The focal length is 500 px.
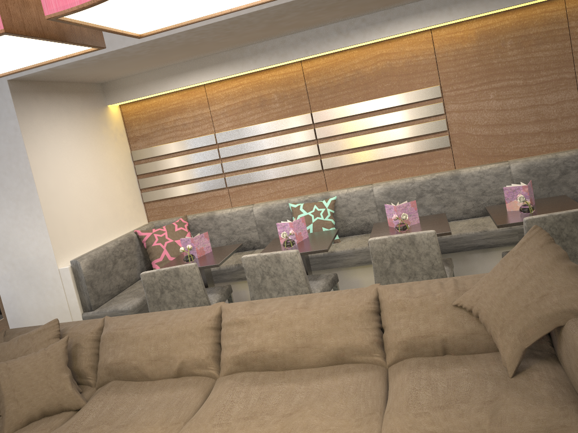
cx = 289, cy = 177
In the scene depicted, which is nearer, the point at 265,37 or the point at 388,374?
the point at 388,374

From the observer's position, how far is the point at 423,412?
176 centimetres

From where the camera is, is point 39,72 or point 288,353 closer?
point 288,353

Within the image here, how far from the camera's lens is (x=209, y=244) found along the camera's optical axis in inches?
150

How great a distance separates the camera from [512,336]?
1862 mm

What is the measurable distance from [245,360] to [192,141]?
263 centimetres

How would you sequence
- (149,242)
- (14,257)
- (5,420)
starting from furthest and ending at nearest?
(149,242) > (14,257) > (5,420)

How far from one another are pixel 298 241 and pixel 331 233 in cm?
25

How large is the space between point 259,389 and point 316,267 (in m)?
1.76

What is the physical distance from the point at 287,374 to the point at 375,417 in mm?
520

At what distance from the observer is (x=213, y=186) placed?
15.0 feet

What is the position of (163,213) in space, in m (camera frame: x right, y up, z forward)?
(-1.19, -0.35, 4.76)

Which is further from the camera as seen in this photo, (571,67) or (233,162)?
(233,162)

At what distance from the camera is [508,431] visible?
1.62 metres

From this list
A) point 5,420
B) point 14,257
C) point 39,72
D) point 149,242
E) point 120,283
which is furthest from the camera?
point 149,242

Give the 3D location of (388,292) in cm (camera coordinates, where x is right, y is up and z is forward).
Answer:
(45, -52, 226)

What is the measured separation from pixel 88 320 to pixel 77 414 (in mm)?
664

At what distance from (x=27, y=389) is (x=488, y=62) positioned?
3689mm

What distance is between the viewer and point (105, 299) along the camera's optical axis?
374cm

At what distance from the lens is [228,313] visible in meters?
2.46

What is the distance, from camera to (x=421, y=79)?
4.02 meters

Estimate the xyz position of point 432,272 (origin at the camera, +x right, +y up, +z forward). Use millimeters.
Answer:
(793, -529, 2766)

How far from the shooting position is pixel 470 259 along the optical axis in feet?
12.2
